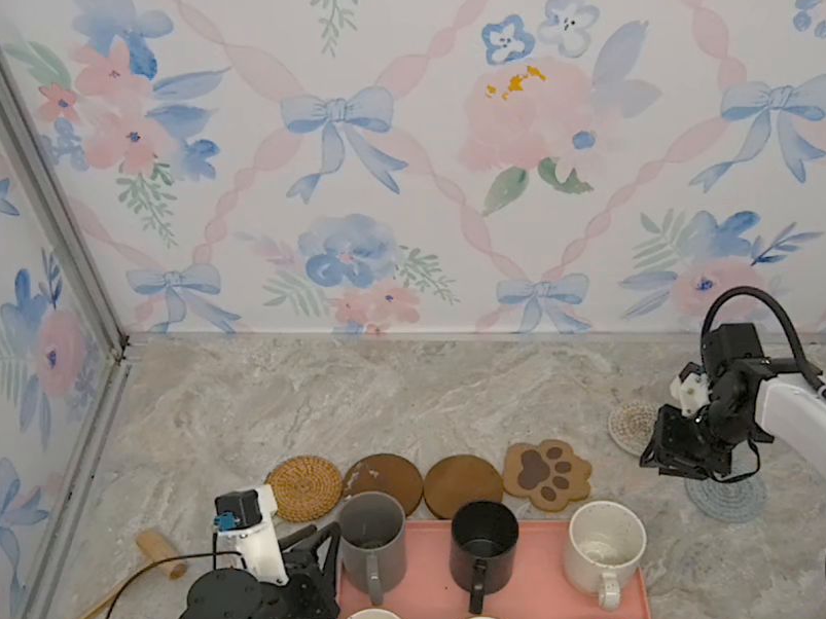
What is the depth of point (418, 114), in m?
0.981
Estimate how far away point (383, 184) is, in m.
1.061
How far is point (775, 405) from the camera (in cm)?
73.8
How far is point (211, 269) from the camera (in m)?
1.163
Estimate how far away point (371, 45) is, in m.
0.919
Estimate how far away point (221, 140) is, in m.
1.003
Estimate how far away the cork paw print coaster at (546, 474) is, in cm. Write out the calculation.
Real size ≈ 12.0 cm
Edges: (503, 474), (589, 474)
Apparent size = 589 - 503 = 86 px
Focal length ≈ 770 px
Depth = focal length · real size / apparent size = 770 · 12.0 / 86 = 107.4 cm
